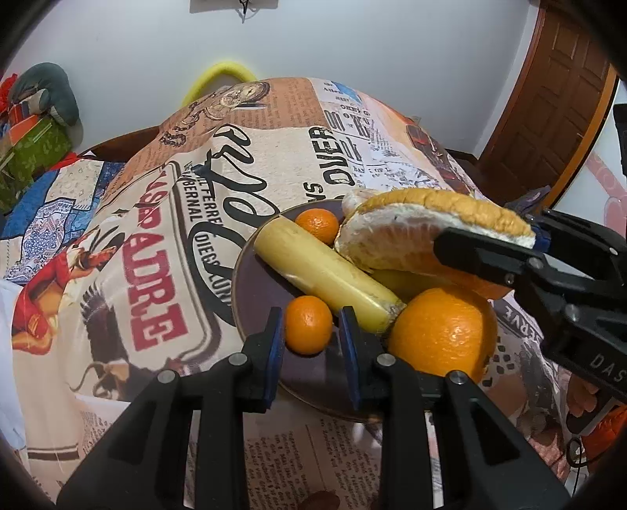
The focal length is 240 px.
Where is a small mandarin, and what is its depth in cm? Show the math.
Position in the image: (308, 316)
Opposite edges: (308, 295), (308, 355)
Size in the image = 355 − 295 = 60 px
Real size ≈ 3.4 cm
Distance = focal length × real size / size in the image = 240 × 3.4 / 60 = 13.6 cm
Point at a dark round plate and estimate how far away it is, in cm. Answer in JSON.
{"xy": [316, 379], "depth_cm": 12.5}
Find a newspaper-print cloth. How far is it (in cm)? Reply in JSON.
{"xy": [133, 300], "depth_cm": 13.1}
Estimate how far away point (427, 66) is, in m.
1.062
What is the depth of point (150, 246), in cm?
15.8
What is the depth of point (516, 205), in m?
1.210
